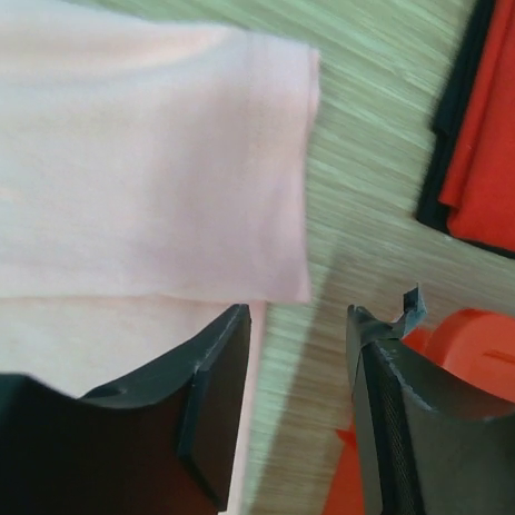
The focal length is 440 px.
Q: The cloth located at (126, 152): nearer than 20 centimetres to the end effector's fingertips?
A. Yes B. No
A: A
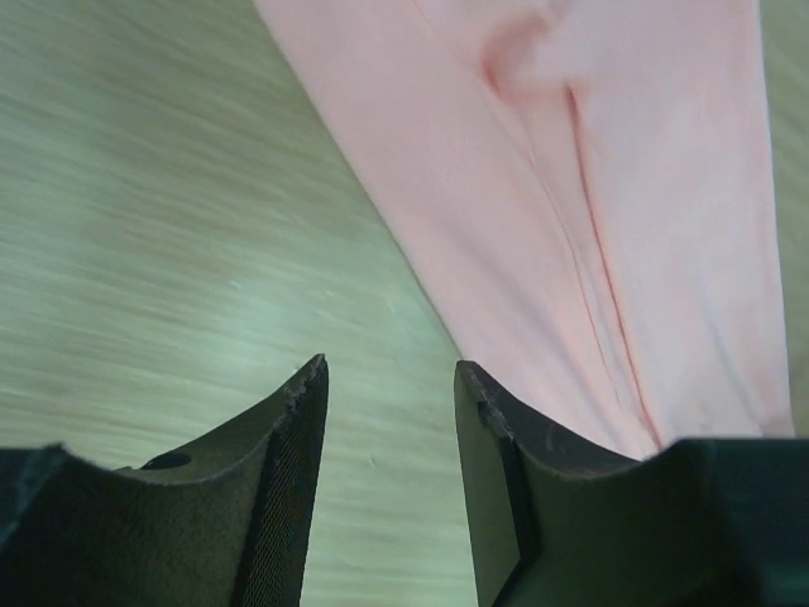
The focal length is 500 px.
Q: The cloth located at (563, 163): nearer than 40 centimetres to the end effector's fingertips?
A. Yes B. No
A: A
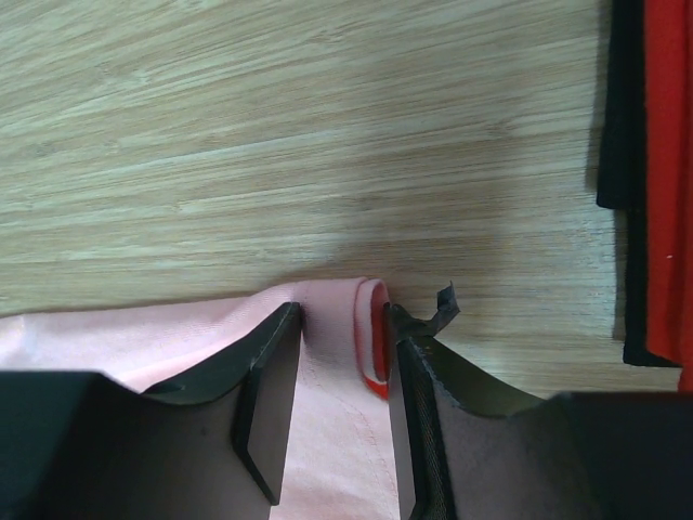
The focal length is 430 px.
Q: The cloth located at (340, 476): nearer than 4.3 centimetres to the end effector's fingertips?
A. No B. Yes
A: A
